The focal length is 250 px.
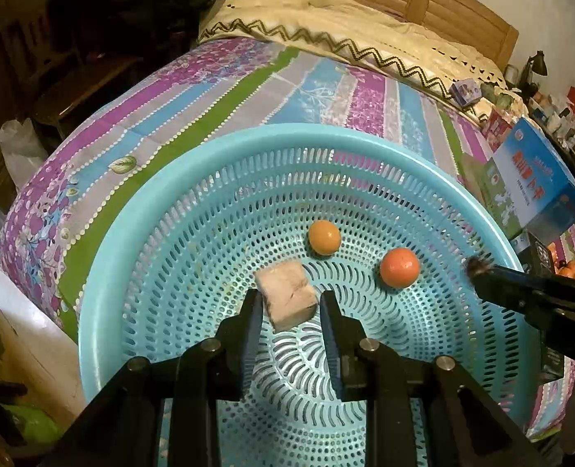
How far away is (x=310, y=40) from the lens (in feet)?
1.971

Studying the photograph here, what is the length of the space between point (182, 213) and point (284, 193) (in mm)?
107

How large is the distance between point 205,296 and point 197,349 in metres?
0.147

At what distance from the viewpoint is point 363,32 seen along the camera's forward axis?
0.657 m

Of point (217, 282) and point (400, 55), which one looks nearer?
point (217, 282)

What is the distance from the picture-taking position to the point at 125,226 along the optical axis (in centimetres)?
13.1

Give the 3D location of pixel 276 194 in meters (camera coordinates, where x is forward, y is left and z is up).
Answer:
(0.243, 0.010, 0.037)

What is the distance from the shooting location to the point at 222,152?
0.185 metres

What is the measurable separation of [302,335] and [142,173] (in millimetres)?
272

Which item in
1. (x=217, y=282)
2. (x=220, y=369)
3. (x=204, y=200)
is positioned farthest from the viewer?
(x=217, y=282)

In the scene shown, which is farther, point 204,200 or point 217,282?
point 217,282

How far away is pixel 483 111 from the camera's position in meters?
0.581

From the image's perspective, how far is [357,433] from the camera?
0.168m

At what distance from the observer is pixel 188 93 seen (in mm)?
402

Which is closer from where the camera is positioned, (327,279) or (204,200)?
(204,200)

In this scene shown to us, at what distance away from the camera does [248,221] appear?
0.241m

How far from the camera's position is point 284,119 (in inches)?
15.05

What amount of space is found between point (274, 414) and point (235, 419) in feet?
0.110

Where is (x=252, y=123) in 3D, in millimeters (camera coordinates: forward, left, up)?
(363, 54, 170)

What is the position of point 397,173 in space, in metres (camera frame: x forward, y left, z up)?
(0.240, -0.113, 0.063)

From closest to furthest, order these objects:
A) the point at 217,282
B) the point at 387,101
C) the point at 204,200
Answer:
the point at 204,200, the point at 217,282, the point at 387,101

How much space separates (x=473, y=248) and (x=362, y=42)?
689 mm

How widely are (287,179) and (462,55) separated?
1.393 meters
